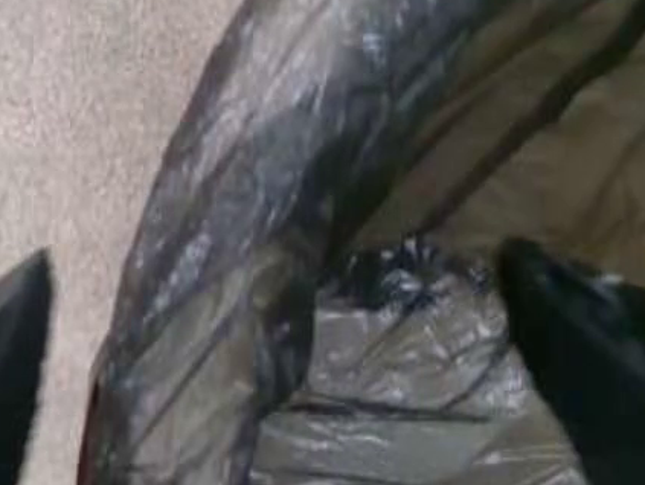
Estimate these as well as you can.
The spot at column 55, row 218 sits 12.7 inches from the camera.
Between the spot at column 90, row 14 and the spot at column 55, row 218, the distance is 3.0 inches.
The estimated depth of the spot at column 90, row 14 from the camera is 13.5 inches.
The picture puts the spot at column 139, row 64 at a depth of 13.6 inches.
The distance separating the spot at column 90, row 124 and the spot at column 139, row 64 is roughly 1.3 inches.
